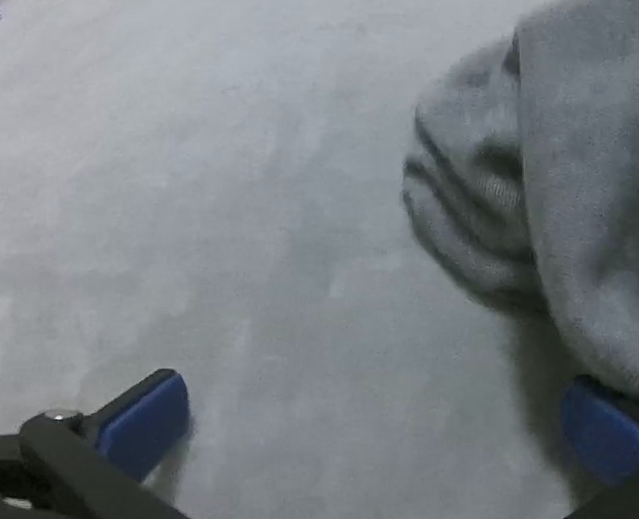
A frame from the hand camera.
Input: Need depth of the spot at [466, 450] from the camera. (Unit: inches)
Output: 5.9
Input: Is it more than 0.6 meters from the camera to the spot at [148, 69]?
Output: No
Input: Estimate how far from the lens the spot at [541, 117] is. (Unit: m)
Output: 0.149
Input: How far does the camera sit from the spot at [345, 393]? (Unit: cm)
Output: 16.4
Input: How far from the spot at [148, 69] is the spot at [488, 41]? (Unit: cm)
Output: 21.1
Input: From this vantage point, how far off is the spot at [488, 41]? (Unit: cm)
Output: 35.4
